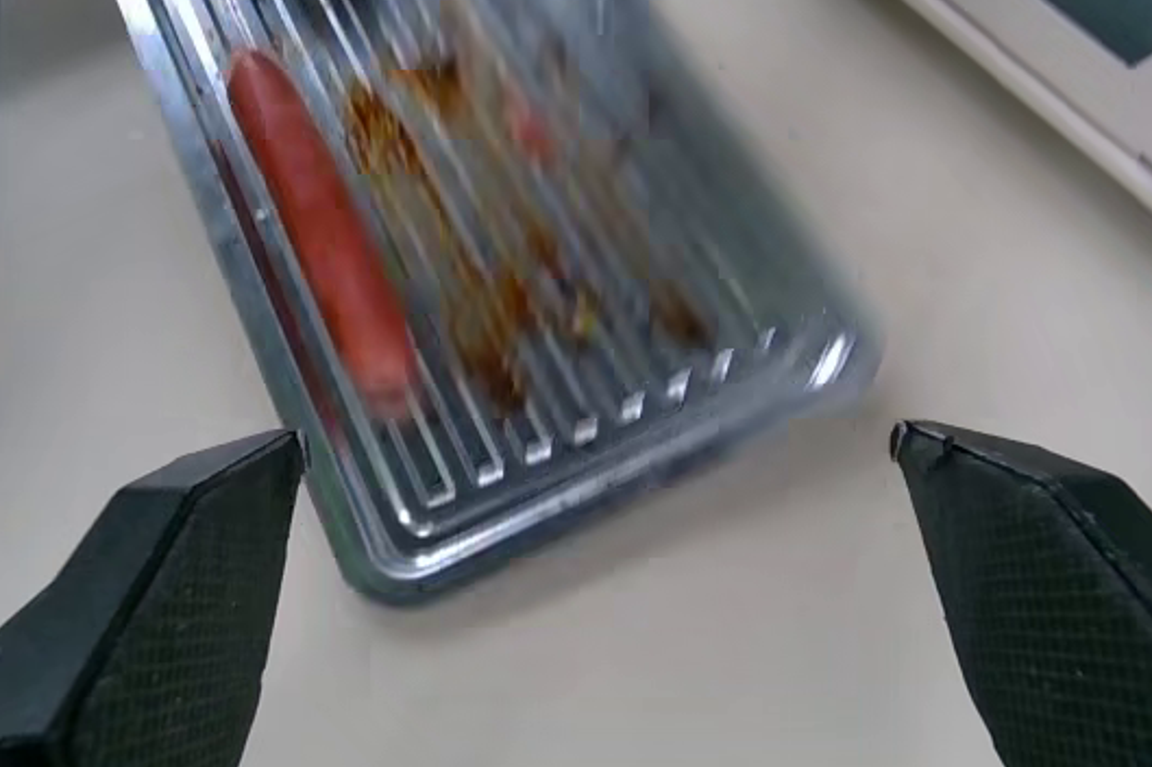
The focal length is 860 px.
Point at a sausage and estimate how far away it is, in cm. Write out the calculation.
Position in the image: (364, 317)
Edges: (293, 245), (361, 216)
Size in pixels = sqrt((361 - 293)^2 + (245 - 216)^2) = 74 px
Physical size: about 1.9 cm
Distance from the camera = focal length * physical size / size in pixels = 860 * 1.9 / 74 = 22.1 cm
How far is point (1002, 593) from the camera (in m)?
0.08
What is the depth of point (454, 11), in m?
0.28
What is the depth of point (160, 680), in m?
0.06
